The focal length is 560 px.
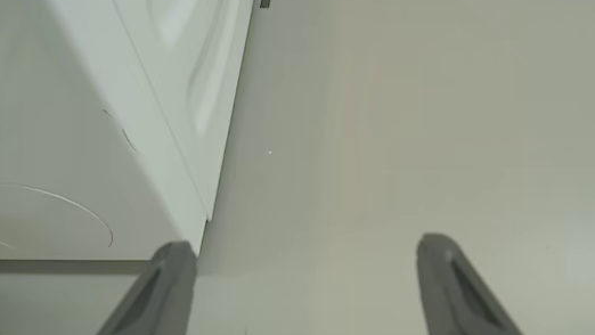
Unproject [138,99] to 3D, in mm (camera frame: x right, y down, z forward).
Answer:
(-92, -39, 333)

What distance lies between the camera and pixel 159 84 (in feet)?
1.19

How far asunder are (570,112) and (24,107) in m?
0.46

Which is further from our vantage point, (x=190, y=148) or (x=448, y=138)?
(x=448, y=138)

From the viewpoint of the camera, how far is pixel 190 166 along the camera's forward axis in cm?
41.8

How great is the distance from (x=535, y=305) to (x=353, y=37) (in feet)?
1.14

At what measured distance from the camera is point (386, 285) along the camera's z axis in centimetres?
44.5

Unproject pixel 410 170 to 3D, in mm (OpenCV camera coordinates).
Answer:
(102, 3, 512)

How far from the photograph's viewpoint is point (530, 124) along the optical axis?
52.6 centimetres

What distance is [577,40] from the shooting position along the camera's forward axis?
1.924ft

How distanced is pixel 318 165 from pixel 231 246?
0.364 feet

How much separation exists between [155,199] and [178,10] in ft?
0.44

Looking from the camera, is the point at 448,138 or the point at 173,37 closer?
the point at 173,37

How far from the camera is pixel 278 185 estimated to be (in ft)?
1.71

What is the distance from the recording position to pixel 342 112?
56.6cm

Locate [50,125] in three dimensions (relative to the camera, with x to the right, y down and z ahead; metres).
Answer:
(-0.138, -0.023, 0.321)

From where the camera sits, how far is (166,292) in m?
0.09

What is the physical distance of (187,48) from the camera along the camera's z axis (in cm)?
41.7

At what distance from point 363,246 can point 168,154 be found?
0.18m

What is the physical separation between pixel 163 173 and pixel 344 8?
37.8 centimetres
